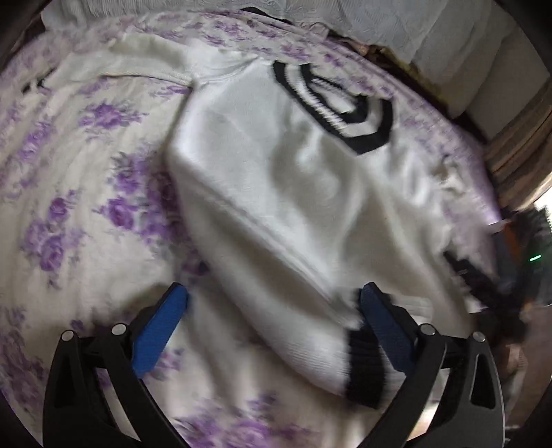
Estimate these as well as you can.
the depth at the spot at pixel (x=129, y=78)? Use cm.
13.5

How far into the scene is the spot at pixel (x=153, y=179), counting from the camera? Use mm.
115

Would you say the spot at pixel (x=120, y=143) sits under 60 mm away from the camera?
No

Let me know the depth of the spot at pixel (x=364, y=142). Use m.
0.217

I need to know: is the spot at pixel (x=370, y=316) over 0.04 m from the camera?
Yes

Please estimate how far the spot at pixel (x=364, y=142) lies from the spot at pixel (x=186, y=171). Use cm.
19.7

